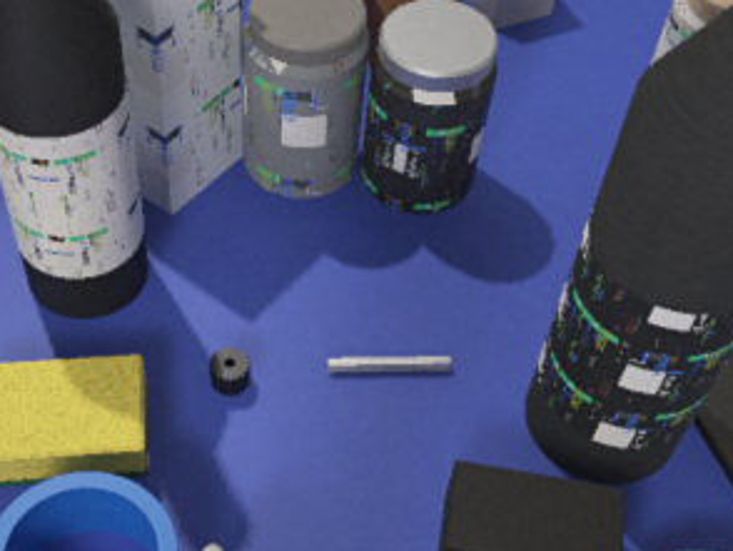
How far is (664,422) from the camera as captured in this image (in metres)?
0.593

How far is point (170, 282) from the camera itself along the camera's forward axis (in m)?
0.707

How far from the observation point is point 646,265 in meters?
0.510

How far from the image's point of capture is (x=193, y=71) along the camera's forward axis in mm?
679
